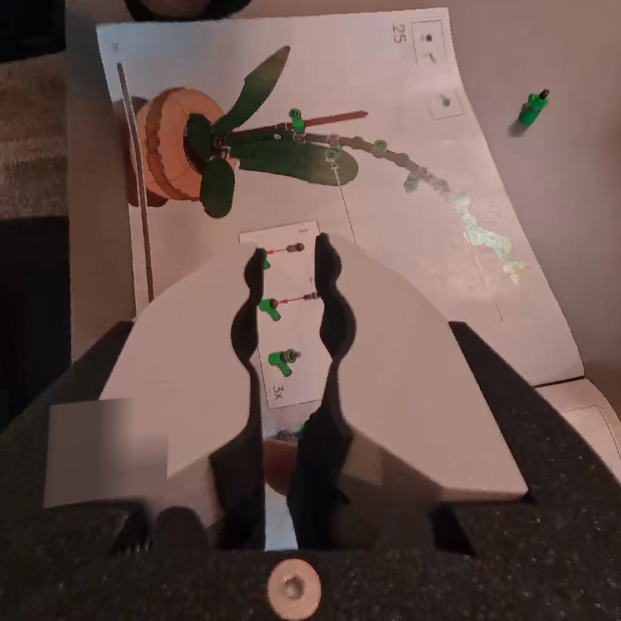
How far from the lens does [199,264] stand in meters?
0.19

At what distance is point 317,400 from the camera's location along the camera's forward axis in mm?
180

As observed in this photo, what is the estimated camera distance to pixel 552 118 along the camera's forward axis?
0.23 m

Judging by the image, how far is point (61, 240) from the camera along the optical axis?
0.34m

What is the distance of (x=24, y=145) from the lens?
1002mm

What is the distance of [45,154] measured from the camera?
1.00 meters

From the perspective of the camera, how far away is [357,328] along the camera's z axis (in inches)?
3.66

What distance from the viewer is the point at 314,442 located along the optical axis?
0.559ft

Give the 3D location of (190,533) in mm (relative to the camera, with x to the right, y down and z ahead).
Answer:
(-16, 28, 59)

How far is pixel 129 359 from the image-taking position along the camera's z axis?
0.08 meters

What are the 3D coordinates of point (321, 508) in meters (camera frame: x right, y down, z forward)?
(0.003, 0.068, 0.162)

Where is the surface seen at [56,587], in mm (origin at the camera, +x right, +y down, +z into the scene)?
(-28, 30, 51)
